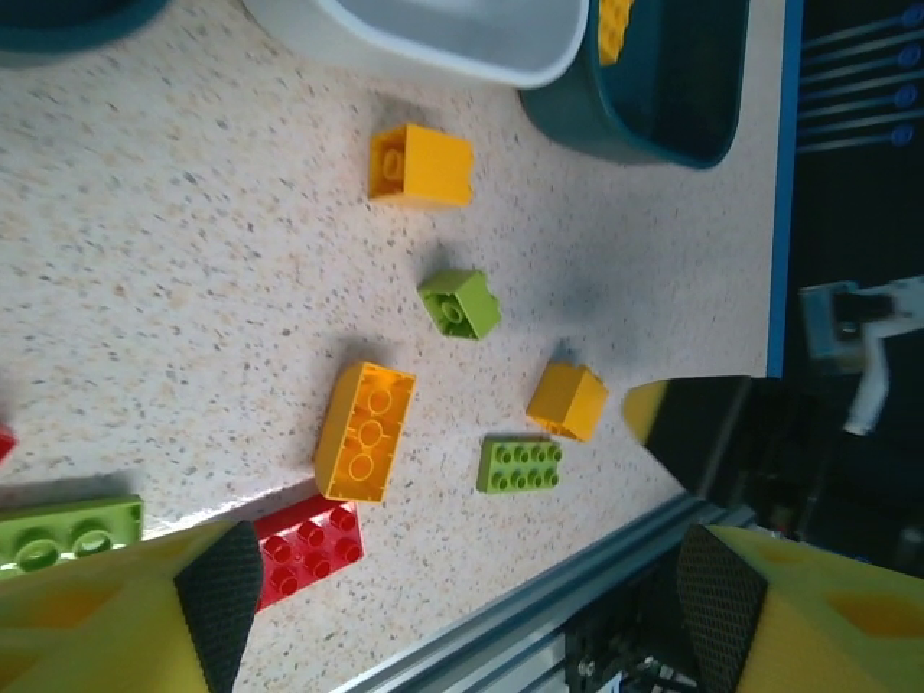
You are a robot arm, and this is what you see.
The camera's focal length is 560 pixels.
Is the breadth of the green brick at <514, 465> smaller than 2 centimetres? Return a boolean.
False
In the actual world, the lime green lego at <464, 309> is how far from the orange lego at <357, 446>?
roughly 8.4 centimetres
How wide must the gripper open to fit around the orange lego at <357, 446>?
Looks like 3.6 centimetres.
